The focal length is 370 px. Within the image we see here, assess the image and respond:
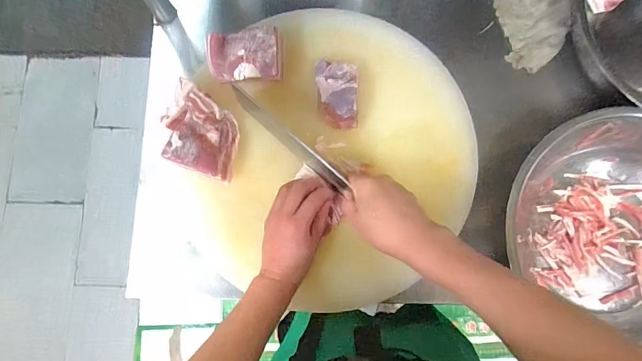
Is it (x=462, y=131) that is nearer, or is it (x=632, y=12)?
(x=462, y=131)

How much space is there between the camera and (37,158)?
1408 mm

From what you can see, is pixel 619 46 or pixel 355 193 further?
pixel 619 46

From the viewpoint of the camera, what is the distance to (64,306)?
1.407 meters

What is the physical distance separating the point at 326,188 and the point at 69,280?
4.407 ft

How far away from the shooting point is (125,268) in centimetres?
146.5

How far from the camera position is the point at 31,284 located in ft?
4.575

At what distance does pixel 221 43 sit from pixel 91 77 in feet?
3.863

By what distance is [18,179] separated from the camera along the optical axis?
1.399 m

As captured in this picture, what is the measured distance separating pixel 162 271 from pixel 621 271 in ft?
4.478

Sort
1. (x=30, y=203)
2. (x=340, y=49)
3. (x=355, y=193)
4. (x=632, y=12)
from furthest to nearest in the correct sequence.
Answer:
1. (x=30, y=203)
2. (x=632, y=12)
3. (x=340, y=49)
4. (x=355, y=193)

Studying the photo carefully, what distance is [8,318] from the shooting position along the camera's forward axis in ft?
4.522

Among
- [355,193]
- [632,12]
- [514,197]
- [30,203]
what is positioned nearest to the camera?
[355,193]

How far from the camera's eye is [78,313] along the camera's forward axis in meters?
1.415

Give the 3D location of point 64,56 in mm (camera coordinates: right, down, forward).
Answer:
(-967, -467, 1414)

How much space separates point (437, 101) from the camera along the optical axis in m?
0.570

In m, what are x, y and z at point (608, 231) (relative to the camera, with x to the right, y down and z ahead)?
(0.455, 0.081, 0.593)

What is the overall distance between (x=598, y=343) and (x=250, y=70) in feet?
1.609

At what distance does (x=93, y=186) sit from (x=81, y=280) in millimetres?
357

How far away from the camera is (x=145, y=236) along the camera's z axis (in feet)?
4.617

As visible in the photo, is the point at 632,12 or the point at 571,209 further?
the point at 632,12

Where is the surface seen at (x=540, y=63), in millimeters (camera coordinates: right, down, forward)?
(375, -200, 641)

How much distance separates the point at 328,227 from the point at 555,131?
0.365m
